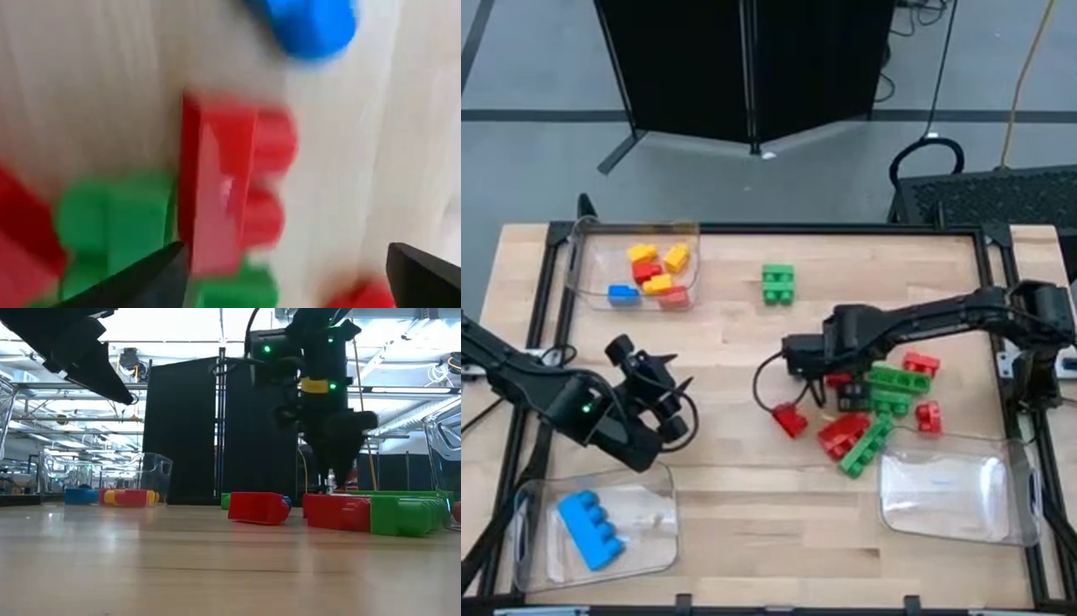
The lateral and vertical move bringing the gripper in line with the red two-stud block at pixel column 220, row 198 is 22 millimetres left and 14 millimetres up.
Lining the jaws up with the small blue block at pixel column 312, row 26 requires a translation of 6 millimetres right and 67 millimetres up.
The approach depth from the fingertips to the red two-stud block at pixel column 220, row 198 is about 11 millimetres.
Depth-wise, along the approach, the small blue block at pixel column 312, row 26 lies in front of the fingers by 18 millimetres.
